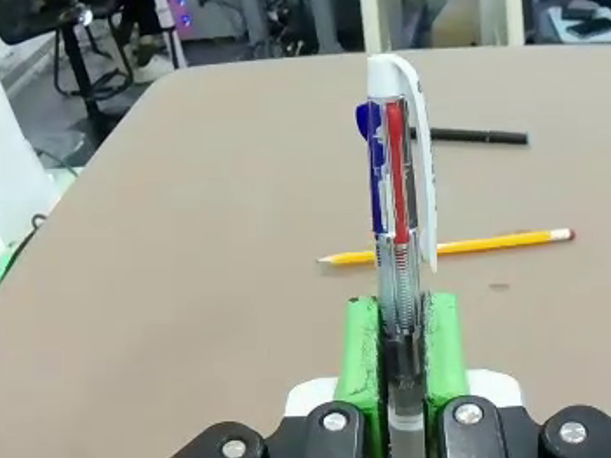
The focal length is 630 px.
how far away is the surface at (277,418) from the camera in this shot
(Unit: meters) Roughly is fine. 0.35 m.
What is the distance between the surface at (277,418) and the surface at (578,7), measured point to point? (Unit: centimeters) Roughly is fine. 172 cm.
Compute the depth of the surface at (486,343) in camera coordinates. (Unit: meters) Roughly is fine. 0.36 m.
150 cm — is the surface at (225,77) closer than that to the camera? Yes.
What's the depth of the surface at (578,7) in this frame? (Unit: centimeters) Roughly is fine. 166 cm.
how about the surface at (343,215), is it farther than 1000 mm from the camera No.
